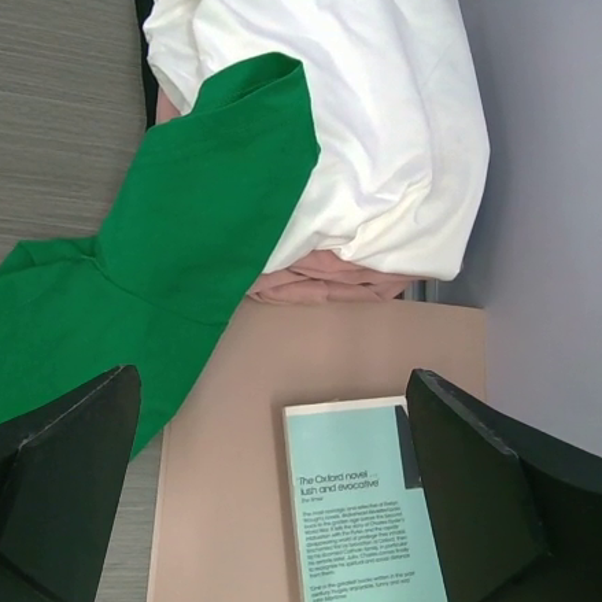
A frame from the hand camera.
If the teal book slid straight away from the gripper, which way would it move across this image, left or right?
Right.

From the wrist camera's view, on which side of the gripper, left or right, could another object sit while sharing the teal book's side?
Right.

